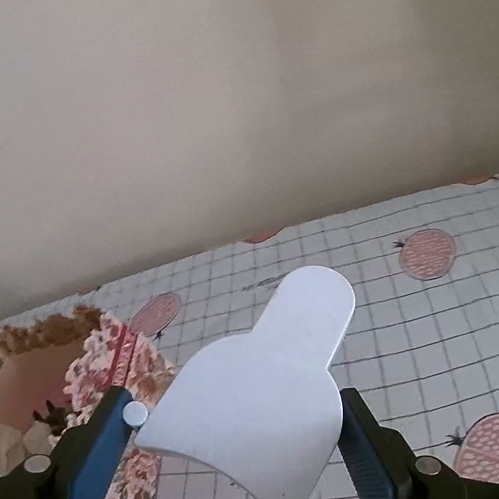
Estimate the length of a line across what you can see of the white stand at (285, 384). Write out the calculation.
Real size ≈ 4.6 cm
Endpoints: (210, 344), (341, 415)
Apparent size = √((341 − 210)² + (415 − 344)²) = 149 px
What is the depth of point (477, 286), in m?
0.286
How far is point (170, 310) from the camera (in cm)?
44.2
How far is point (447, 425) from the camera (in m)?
0.228
